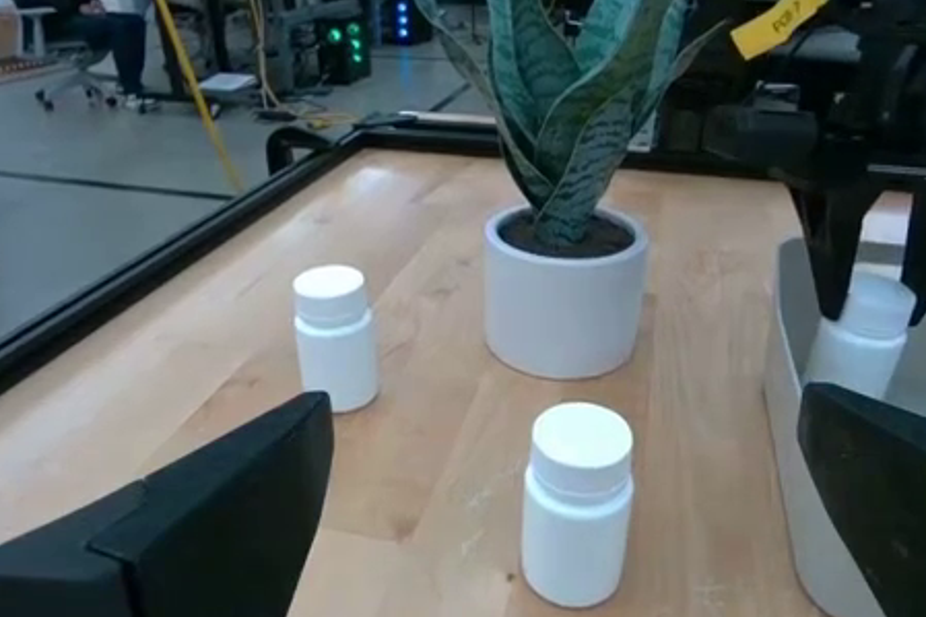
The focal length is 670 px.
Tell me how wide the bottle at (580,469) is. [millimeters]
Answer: About 38 mm.
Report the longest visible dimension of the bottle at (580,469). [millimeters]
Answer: About 80 mm.
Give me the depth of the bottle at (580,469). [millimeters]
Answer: About 227 mm.
